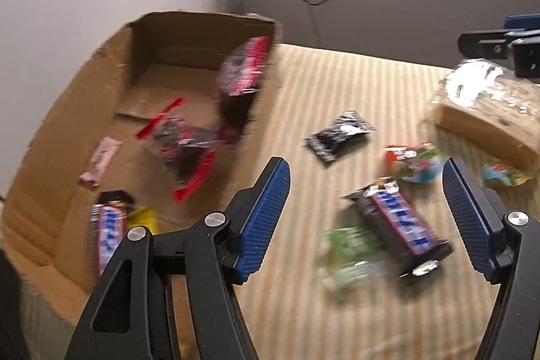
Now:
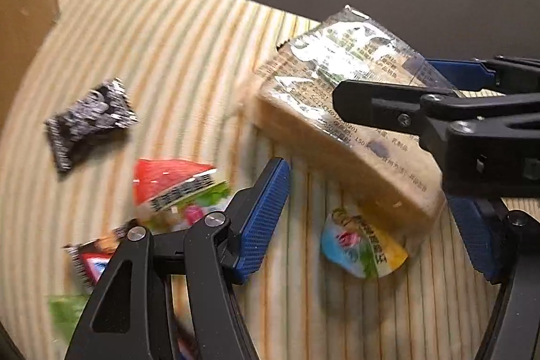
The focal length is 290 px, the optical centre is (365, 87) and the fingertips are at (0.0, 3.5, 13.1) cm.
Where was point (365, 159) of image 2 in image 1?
[498, 127]
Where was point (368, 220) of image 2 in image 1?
[505, 162]
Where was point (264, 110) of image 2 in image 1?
[444, 112]
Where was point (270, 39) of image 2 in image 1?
[428, 82]
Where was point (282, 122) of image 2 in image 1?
[453, 117]
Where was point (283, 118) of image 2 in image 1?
[454, 114]
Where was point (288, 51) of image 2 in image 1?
[448, 82]
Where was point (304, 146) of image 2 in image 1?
[464, 129]
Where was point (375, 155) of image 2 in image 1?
[503, 124]
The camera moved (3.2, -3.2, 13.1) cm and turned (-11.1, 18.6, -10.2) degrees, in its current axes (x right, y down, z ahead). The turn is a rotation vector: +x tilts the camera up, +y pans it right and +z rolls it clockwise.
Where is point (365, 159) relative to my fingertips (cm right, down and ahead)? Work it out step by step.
Match in image 1: (498, 127)
Lens distortion: too large to triangulate
Depth ≈ 12.6 cm
Right of the camera = (x - centre x) * depth / focal length = (365 - 365) * 12.6 / 290 = 0.0 cm
Down from the camera = (y - centre y) * depth / focal length = (159 - 87) * 12.6 / 290 = 3.1 cm
Offset = (right, down, depth) - fingertips = (0.0, 3.1, 12.6) - (0.0, 3.5, 13.1) = (0.0, -0.4, -0.5) cm
Between the fingers? yes
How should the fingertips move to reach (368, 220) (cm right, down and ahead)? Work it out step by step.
Match in image 1: (505, 162)
Lens distortion: too large to triangulate
Depth ≈ 13.0 cm
Right of the camera ≈ 0.2 cm
Down from the camera ≈ 6.4 cm
Offset = (right, down, depth) - fingertips = (0.2, 6.4, 13.0) - (0.0, 3.5, 13.1) = (0.2, 2.9, -0.1) cm
Between the fingers? no
